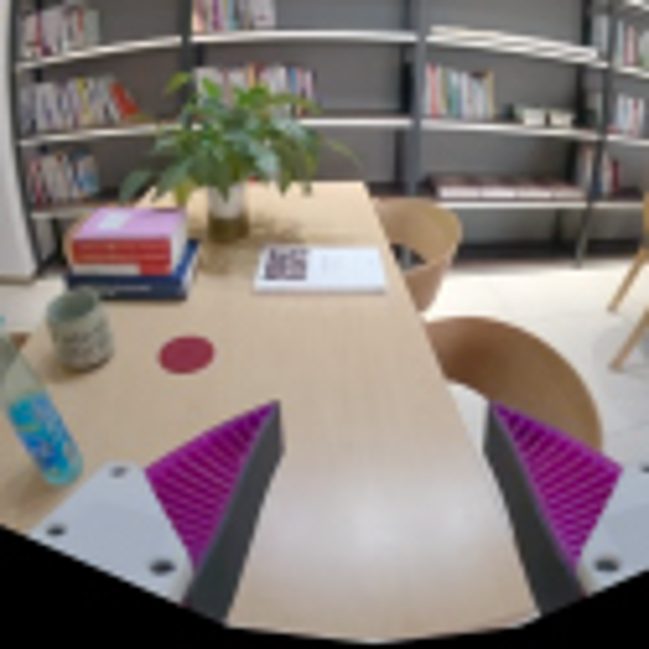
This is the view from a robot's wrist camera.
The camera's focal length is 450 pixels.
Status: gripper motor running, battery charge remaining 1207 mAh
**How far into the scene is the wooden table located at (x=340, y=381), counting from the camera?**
Around 0.63 m.

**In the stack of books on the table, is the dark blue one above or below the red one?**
Below the red one

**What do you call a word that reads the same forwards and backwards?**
A word that reads the same both ways is called a palindrome.

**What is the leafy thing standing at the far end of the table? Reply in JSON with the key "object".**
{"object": "potted plant"}

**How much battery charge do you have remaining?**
1207 mAh

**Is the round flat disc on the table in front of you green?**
No, the round flat disc is dark red.

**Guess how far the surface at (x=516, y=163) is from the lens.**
I'd estimate 2.38 m.

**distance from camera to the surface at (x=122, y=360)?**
Looks like 0.66 m.

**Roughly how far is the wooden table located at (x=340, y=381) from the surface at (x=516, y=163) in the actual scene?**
I get 2.29 m.

